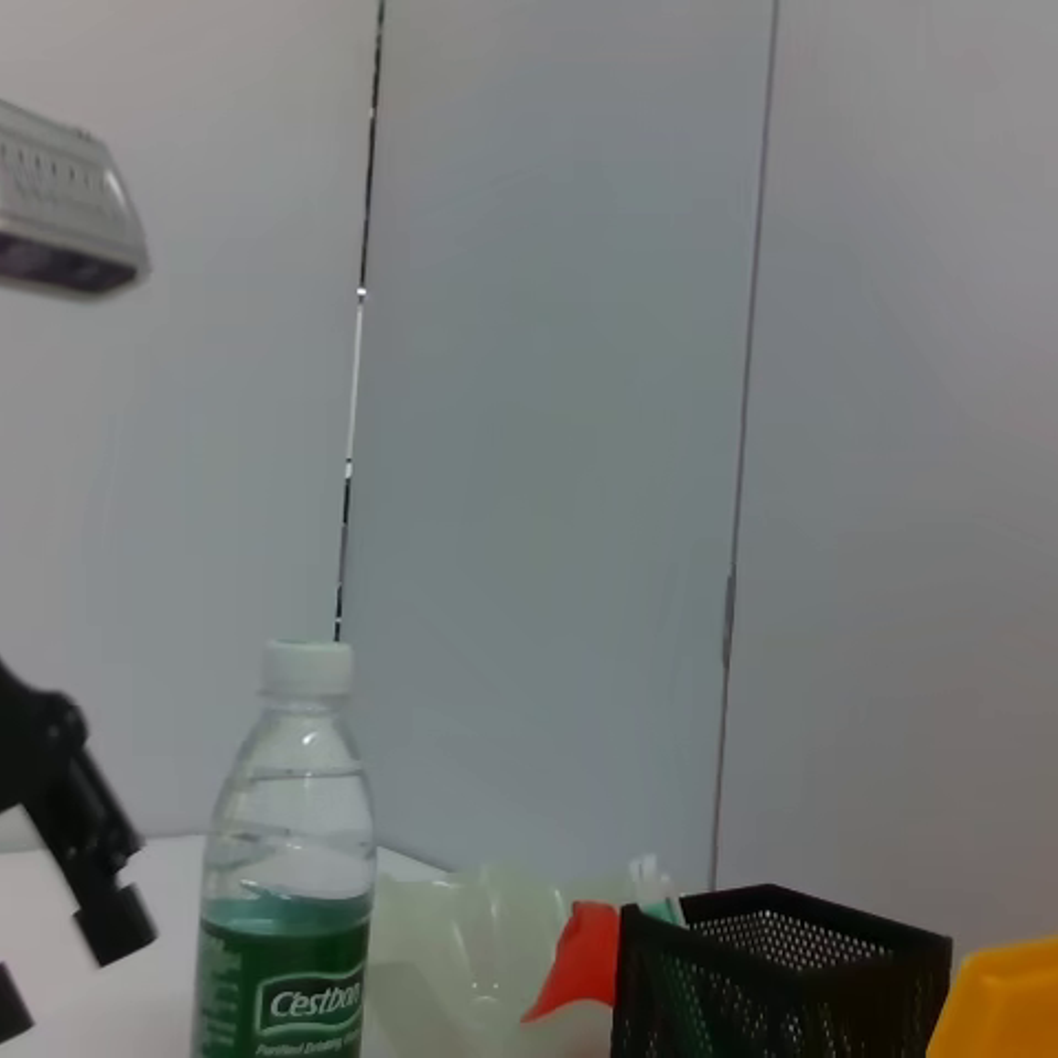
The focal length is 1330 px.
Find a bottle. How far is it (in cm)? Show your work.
Pixel: (287, 865)
Edge pixels: (208, 845), (375, 859)
Size in the image = sqrt((375 - 208)**2 + (859 - 845)**2) = 168 px
Real size ~ 5.7 cm
Depth = focal length * real size / size in the image = 1330 * 5.7 / 168 = 45.1 cm
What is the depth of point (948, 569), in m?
0.61
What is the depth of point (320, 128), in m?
1.00
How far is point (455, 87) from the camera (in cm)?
95.0
